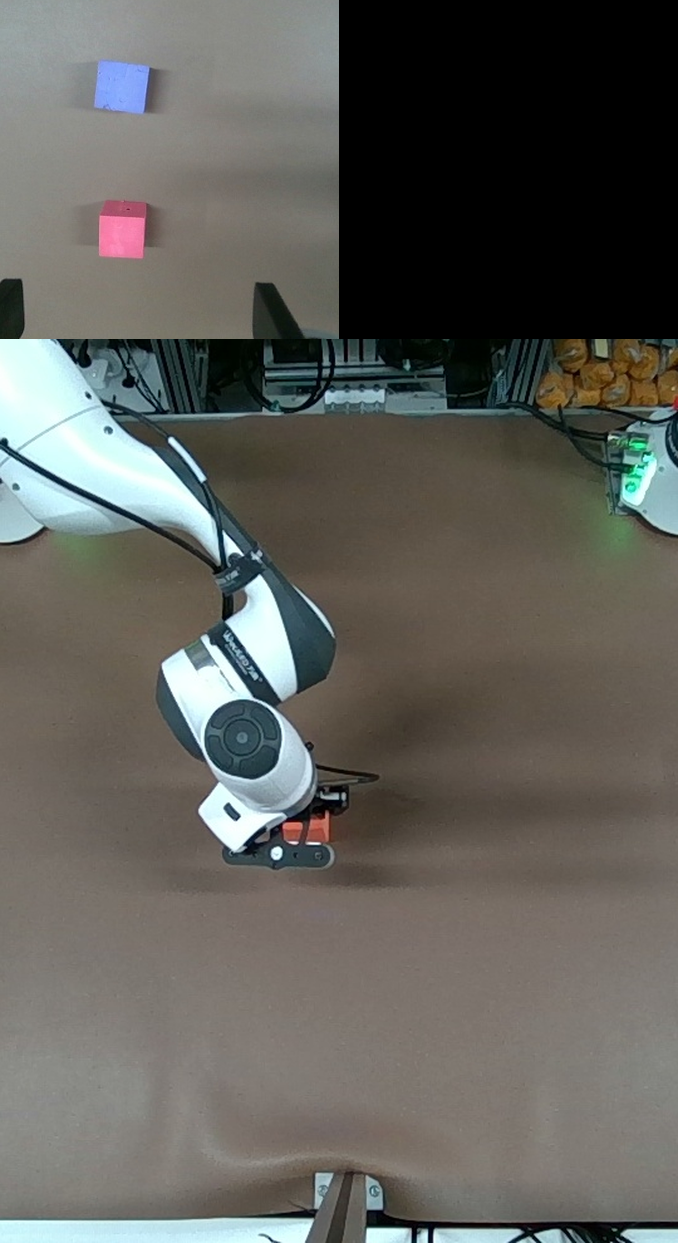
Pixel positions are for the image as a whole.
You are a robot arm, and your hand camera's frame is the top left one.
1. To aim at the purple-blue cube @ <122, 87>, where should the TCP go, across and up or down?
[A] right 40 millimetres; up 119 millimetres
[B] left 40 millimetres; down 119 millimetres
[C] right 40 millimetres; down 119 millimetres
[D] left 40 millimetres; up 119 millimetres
D
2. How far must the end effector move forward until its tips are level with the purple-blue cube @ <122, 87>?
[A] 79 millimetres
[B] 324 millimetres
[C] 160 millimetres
B
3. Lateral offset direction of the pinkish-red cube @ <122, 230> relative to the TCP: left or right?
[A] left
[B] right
A
